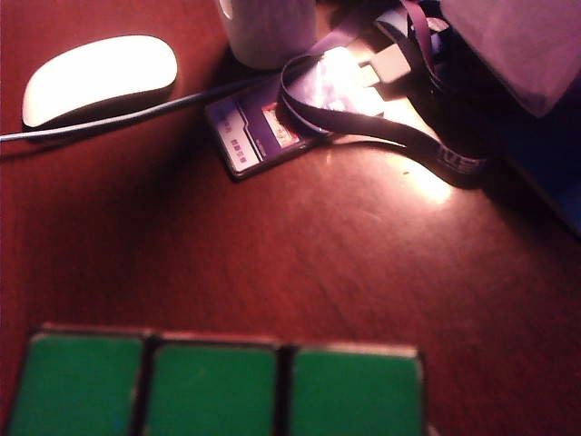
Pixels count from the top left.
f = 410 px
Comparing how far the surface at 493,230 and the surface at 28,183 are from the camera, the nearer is the surface at 493,230.
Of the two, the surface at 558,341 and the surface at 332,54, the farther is the surface at 332,54.
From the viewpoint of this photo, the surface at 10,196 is 27 centimeters away.
